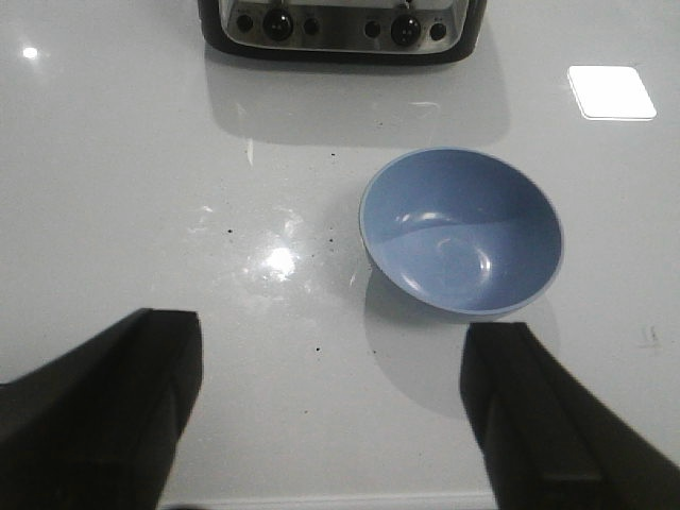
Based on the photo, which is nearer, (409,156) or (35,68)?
(409,156)

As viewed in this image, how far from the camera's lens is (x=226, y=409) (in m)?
0.323

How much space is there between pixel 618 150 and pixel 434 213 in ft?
0.633

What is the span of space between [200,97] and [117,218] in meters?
0.145

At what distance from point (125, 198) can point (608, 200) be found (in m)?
0.390

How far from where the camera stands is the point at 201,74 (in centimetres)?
50.0

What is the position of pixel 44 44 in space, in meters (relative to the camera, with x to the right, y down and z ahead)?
(-0.291, -0.184, 0.515)

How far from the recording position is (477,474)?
12.17 inches

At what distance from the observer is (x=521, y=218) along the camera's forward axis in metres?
0.378

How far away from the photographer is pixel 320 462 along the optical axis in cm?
30.9

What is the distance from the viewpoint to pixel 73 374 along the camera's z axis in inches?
3.25

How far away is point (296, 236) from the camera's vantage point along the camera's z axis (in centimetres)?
39.9

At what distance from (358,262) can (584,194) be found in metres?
0.202

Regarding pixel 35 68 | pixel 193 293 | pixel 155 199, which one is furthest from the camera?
pixel 35 68

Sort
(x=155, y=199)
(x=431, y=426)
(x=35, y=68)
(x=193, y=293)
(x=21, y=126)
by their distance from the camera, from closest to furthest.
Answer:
1. (x=431, y=426)
2. (x=193, y=293)
3. (x=155, y=199)
4. (x=21, y=126)
5. (x=35, y=68)

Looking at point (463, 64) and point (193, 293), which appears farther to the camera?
point (463, 64)

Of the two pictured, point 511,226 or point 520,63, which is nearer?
point 511,226

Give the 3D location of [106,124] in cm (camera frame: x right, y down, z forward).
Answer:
(-20.4, -9.3, 45.7)

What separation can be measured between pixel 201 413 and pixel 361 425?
99 millimetres

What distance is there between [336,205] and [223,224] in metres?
0.090

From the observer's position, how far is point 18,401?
0.076m

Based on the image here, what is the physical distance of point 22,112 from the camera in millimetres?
461

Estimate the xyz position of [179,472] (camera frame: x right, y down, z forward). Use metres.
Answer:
(-0.093, 0.138, 0.302)
